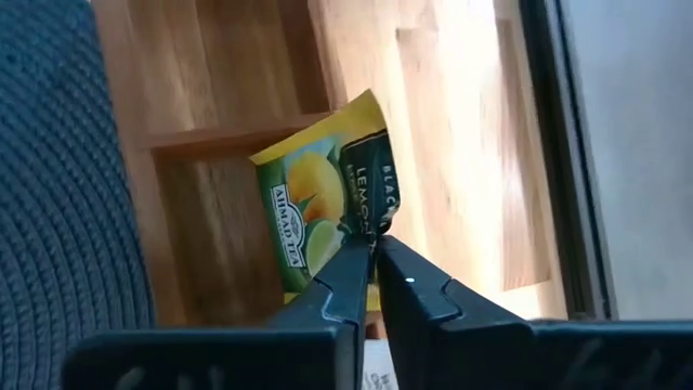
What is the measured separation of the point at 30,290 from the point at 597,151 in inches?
12.17

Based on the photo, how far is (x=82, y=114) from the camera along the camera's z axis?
5.80 inches

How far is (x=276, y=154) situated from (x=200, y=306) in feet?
0.251

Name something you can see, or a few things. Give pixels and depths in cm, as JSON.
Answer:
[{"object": "yellow tea sachet", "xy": [319, 200], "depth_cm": 12.0}, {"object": "wooden tray", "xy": [234, 138], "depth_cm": 16.0}]

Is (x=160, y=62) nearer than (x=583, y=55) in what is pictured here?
Yes

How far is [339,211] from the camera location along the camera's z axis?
11.4 centimetres

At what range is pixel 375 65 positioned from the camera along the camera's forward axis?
0.195 m

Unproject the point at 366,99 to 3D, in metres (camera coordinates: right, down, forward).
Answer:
(0.006, -0.028, 0.101)

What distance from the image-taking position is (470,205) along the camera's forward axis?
0.209 metres

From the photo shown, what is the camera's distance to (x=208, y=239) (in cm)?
15.7

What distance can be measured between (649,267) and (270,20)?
0.286 metres

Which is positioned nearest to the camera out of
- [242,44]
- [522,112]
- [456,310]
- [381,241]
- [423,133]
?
[456,310]

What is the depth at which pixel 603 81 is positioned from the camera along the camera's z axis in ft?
0.779

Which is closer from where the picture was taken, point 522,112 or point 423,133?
point 423,133

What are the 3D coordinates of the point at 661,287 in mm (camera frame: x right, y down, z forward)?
(218, 64, 240)

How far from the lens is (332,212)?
11.6cm

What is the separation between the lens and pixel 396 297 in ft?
0.273

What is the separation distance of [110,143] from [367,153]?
11.7 centimetres
